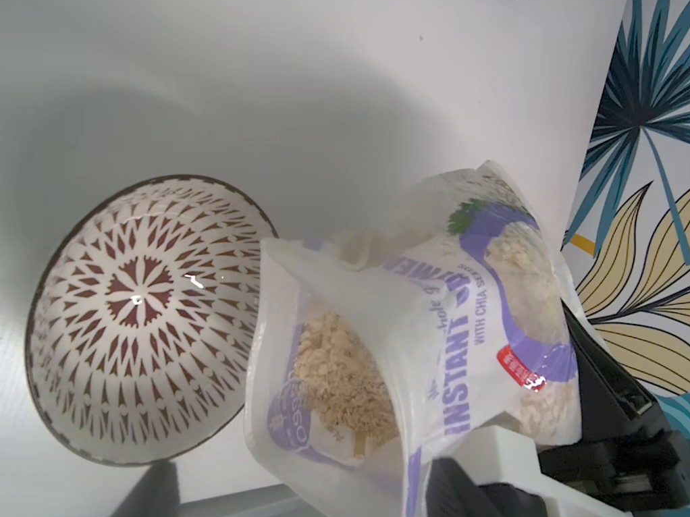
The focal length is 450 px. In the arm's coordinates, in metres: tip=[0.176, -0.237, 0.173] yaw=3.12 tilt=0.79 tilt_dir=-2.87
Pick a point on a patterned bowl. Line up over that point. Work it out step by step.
Patterned bowl: pixel (142, 318)
Where the gripper would land: (74, 284)
Offset right in the picture ~ 0.031 m
Offset up in the picture ~ -0.027 m
Picture right, in the arm's axes = (cos(yaw), sin(yaw)) = (cos(3.12), sin(3.12)) = (-1.000, 0.022)
Picture up, in the arm's axes = (-sin(yaw), cos(yaw)) = (-0.022, -1.000)
Move = offset right * picture right + offset up * picture up = 0.031 * (-1.000, 0.022) + (-0.027) * (-0.022, -1.000) = (-0.030, 0.028) m
Target = tip + move = (0.176, -0.237) + (-0.030, 0.028) = (0.146, -0.209) m
Length of the move = sqrt((-0.030)**2 + 0.028**2) = 0.041 m
Lined up already (within 0.02 m)? 0.041 >= 0.02, so no
